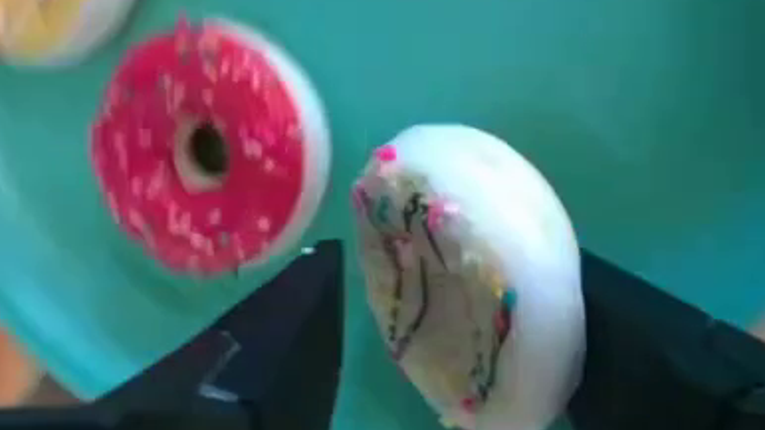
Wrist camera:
### A person stands across from the camera looking straight at it. To that person, is the small white sprinkled donut at [470, 278] on the left or right side of the red donut at [203, 151]?
Options: left | right
left

### Which way should I push the small white sprinkled donut at [470, 278] to get it farther from the red donut at [203, 151]: left or right, from the camera's view?
Options: left | right
right

### Viewing this photo on a small screen that starts at the top and scrolls down, which of the red donut at [203, 151] or the small white sprinkled donut at [470, 278] comes into view first?
Options: the red donut | the small white sprinkled donut
the red donut

### Advising a photographer using on-camera flash on two matching objects: which risks being underexposed, the red donut at [203, 151] or the small white sprinkled donut at [470, 278]?
Options: the small white sprinkled donut | the red donut
the red donut

